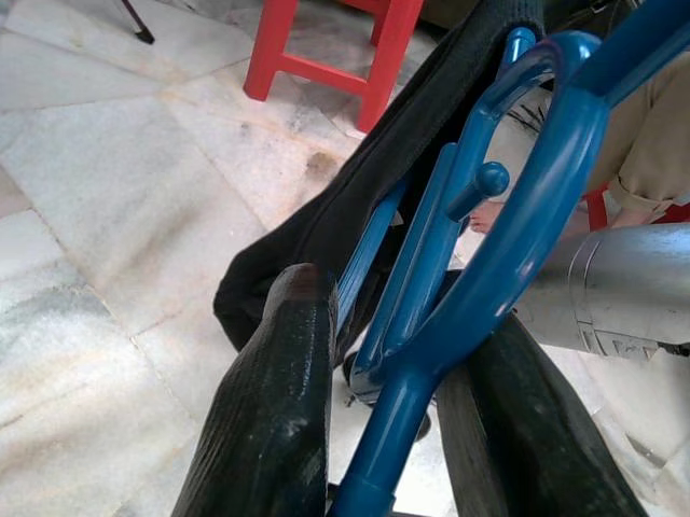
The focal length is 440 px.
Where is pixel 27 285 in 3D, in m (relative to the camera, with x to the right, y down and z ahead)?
(-0.515, 0.044, 0.691)

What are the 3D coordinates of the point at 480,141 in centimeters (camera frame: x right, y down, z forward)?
(3.4, -3.0, 11.2)

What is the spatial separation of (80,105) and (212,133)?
0.844ft

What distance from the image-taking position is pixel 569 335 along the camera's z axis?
32.8 cm

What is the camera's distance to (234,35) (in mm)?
1068

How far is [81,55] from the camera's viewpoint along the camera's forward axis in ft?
2.98

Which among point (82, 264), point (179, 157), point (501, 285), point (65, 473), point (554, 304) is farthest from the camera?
point (179, 157)

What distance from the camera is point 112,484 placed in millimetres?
624

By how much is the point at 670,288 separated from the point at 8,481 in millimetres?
785

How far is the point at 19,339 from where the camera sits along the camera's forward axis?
2.153ft

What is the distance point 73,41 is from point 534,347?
1.15 meters

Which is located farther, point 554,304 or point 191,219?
point 191,219

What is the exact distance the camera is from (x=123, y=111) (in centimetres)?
88.4

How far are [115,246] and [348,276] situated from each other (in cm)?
75.7

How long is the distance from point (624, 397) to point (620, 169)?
0.53 m

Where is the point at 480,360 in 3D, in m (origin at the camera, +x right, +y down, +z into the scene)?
(0.019, 0.015, 0.063)

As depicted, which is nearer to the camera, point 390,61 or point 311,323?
point 311,323

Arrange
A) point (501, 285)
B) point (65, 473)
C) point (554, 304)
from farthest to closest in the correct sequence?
point (65, 473), point (554, 304), point (501, 285)

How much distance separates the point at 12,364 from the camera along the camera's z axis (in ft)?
2.10

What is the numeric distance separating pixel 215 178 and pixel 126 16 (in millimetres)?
457

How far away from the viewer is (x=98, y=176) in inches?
31.91

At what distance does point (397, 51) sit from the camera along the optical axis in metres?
0.91
